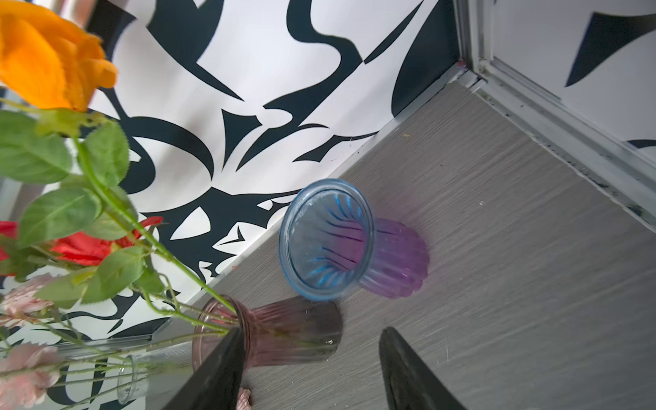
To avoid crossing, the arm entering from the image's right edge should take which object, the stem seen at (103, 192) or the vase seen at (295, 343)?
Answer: The vase.
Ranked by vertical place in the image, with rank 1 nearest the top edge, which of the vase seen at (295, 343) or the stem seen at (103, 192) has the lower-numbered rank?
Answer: The stem.
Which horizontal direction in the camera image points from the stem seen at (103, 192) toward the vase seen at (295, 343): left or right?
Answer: Right.
